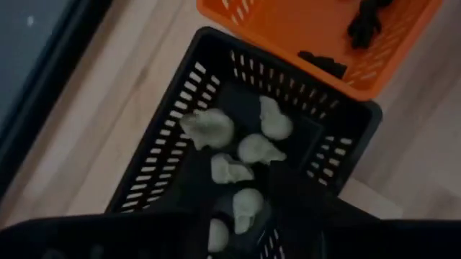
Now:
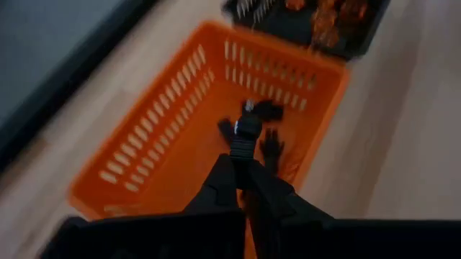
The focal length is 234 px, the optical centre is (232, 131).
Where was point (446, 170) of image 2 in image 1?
out of view
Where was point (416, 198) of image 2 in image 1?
out of view
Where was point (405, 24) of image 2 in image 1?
out of view
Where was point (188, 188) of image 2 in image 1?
[287, 26]
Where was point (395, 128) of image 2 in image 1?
out of view
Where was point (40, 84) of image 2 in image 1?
out of view
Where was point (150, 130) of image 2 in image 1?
out of view
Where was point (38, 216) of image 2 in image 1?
[142, 59]
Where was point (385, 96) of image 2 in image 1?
out of view
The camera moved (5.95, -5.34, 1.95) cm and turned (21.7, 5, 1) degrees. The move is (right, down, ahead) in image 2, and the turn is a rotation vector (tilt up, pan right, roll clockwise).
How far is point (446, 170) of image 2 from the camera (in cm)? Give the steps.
Match in image 1: out of view, so can't triangulate
Estimated depth ~ 16.7 cm
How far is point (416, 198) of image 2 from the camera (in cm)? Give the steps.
Match in image 1: out of view, so can't triangulate
Estimated depth ~ 16.2 cm
